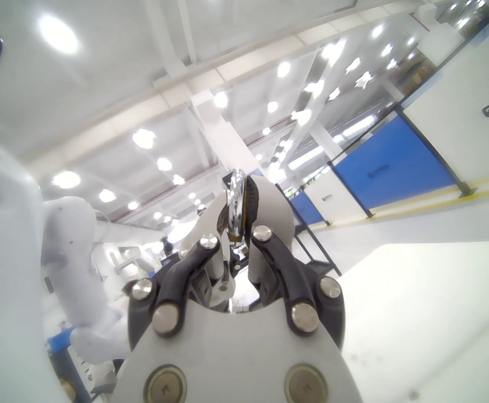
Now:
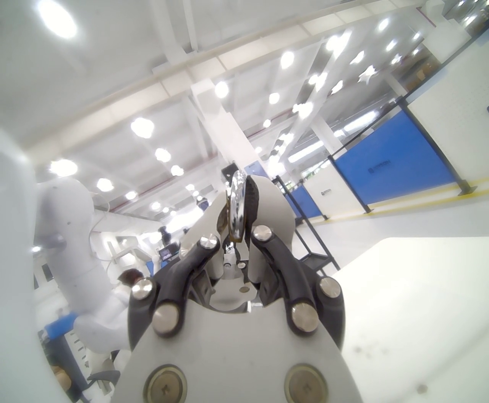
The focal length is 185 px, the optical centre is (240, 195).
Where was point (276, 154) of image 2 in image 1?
[277, 161]
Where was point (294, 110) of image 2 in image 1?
[293, 118]
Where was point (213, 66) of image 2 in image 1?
[212, 78]
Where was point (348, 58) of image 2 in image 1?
[344, 65]
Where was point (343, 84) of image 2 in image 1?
[340, 91]
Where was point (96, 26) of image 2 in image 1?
[97, 42]
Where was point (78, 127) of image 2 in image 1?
[80, 140]
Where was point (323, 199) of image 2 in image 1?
[324, 205]
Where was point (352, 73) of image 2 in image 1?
[349, 79]
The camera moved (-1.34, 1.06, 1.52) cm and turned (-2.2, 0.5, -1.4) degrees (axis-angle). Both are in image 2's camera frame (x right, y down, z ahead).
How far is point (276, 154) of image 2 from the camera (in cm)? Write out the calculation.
In image 1: (277, 161)
Lens distortion: small
Without the rotation = (277, 161) rotated by (2.2, -0.5, 1.4) degrees = (277, 155)
Disparity in x = 277 - 276 = 1 px, too small to triangulate
Depth by eye: about 633.6 cm
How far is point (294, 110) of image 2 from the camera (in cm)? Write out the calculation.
In image 1: (293, 118)
Lens distortion: small
Without the rotation = (293, 118) rotated by (2.2, -0.5, 1.4) degrees = (294, 111)
Disparity in y = 111 - 110 = 1 px, too small to triangulate
Depth by eye: about 520.9 cm
